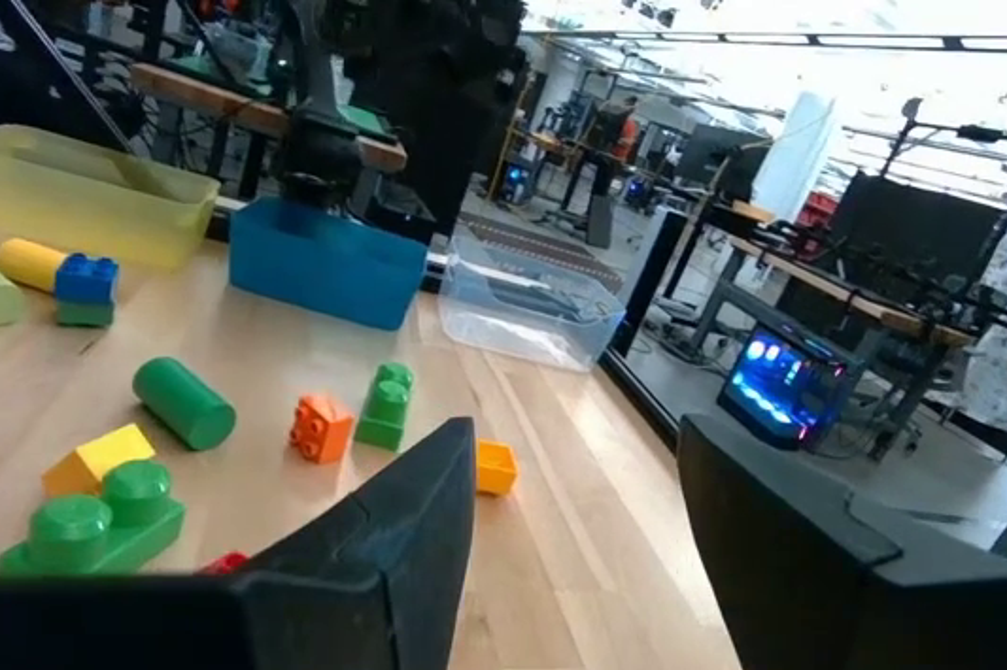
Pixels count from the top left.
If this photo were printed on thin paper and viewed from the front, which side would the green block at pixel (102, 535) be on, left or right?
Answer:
left
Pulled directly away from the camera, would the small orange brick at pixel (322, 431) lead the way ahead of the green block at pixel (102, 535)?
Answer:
yes
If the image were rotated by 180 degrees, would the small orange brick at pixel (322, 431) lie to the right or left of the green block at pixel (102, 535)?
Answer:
left
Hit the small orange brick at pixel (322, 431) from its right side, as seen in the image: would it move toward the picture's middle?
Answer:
no
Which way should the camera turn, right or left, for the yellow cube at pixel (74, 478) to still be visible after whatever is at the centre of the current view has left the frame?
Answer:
left
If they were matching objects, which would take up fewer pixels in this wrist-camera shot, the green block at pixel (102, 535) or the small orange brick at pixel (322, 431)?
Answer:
the small orange brick
